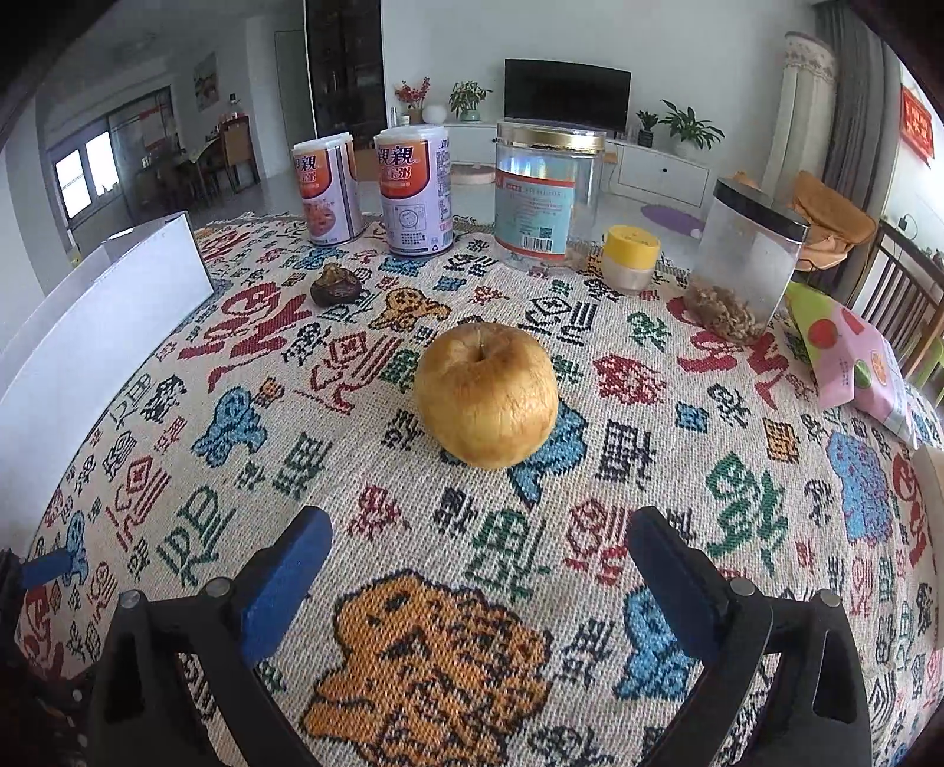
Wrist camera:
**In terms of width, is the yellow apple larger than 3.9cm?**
yes

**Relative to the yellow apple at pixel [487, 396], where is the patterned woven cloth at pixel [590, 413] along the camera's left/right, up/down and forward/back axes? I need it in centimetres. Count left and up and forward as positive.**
-5.8, -0.8, 5.2

